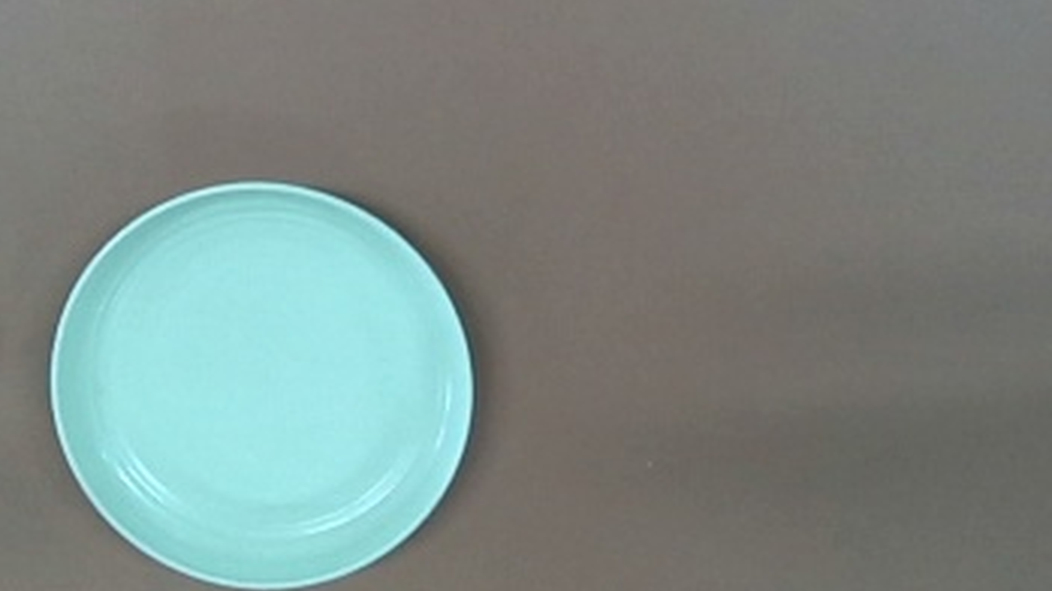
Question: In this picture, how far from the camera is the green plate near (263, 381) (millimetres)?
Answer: The camera is 566 mm from the green plate near (263, 381).

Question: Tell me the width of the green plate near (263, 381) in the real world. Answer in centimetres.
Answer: Something like 19.8 cm.

